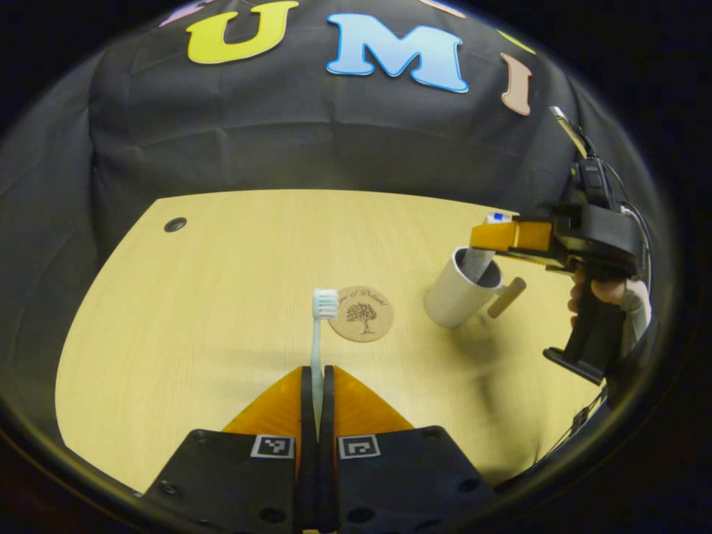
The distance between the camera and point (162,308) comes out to 28.5 cm.
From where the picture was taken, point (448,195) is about 74.4 cm away.
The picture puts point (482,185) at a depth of 71.0 cm.
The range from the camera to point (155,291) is 30.4 cm.
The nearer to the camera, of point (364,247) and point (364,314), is point (364,314).
